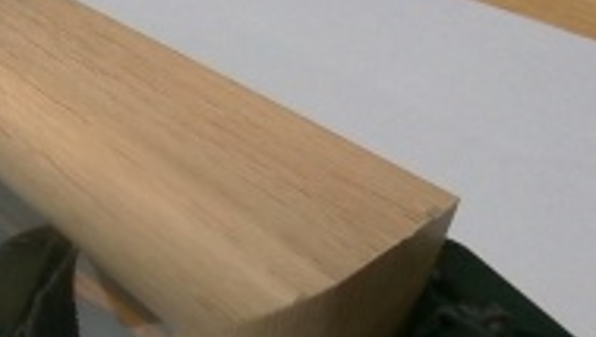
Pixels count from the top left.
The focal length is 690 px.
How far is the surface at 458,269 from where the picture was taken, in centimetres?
It's 9.3 cm away.
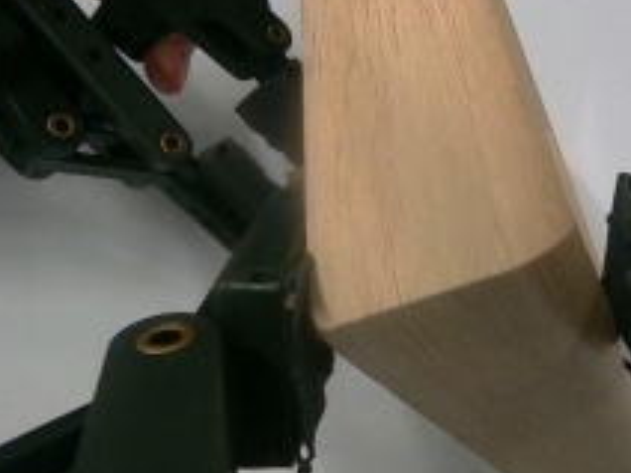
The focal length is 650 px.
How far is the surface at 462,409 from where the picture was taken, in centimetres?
It's 8.0 cm away.
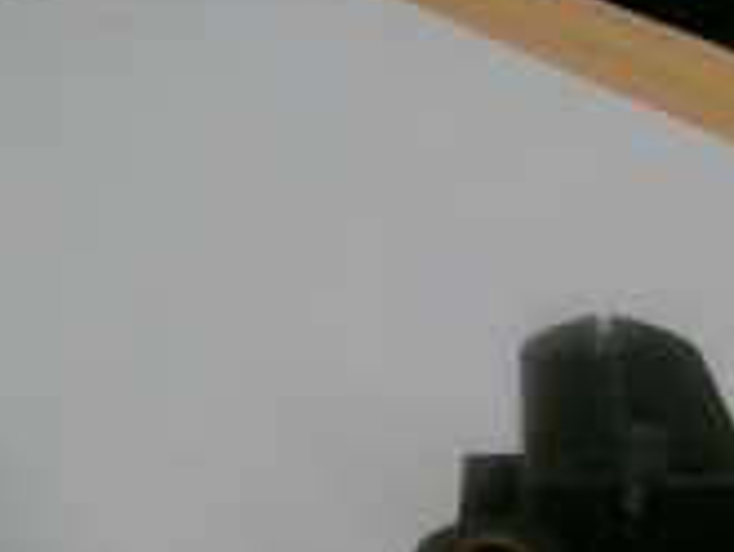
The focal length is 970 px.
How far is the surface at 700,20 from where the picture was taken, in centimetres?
It's 145.0 cm away.
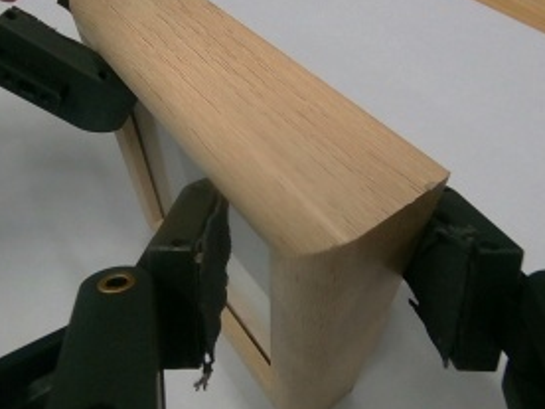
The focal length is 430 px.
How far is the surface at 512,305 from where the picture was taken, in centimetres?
It's 7.3 cm away.
